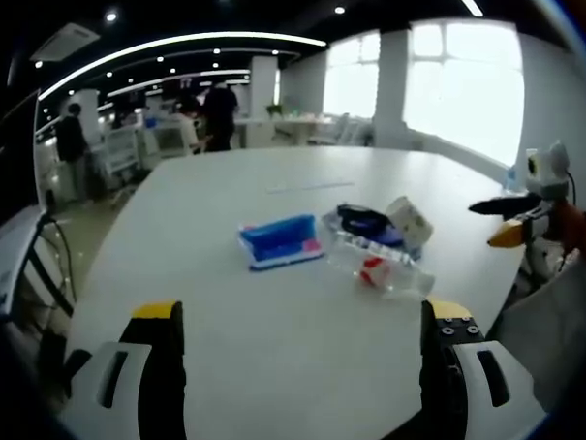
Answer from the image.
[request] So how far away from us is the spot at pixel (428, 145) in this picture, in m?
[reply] 2.088 m.
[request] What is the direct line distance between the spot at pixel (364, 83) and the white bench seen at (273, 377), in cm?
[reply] 401.0 cm.
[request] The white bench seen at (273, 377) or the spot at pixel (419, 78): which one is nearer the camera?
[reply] The white bench seen at (273, 377).
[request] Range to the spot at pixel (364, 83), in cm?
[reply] 293.4 cm.
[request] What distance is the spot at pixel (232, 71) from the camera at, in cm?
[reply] 463.4 cm.
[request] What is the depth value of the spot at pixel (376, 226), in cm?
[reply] 38.4 cm.
